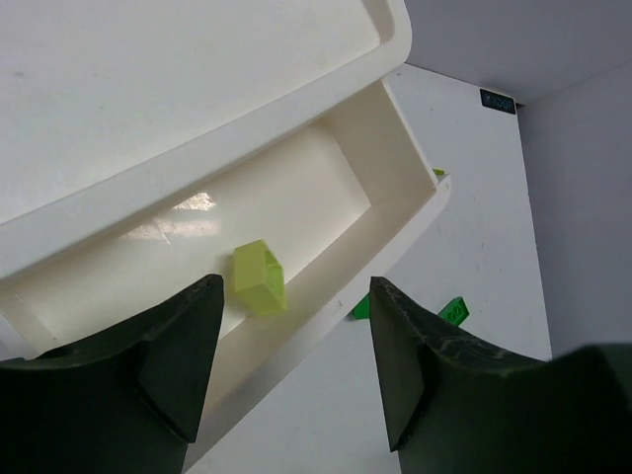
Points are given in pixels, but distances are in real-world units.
Based on this photo, what's the distance between pixel (158, 71) and pixel (368, 259)? about 148mm
Based on this photo, what's the distance between pixel (236, 49) and pixel (254, 136)? about 47mm
Based on this photo, what's the distance between pixel (326, 294) and pixel (246, 316)? about 57mm
what is distance of pixel (246, 316) to the camera about 244mm
